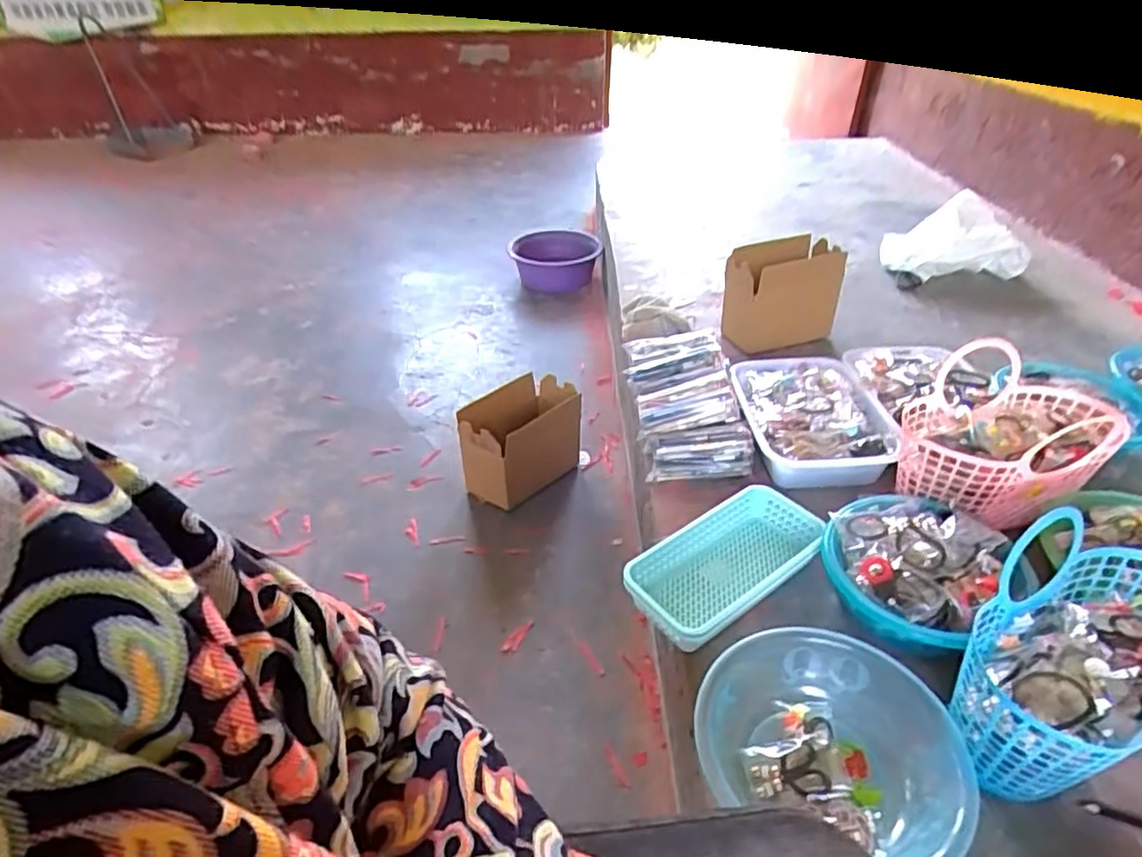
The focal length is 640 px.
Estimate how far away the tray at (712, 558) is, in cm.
82.5
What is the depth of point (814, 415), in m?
0.994
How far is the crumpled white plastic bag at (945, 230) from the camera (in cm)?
154.9
